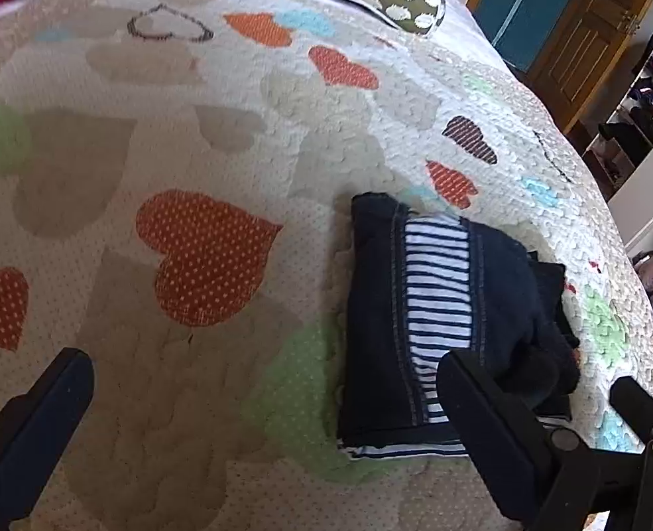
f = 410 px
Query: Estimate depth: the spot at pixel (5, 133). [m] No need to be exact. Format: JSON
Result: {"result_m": 0.22}
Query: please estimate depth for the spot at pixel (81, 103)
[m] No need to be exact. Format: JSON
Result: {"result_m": 0.26}
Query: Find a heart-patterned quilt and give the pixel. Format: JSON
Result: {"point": [150, 182]}
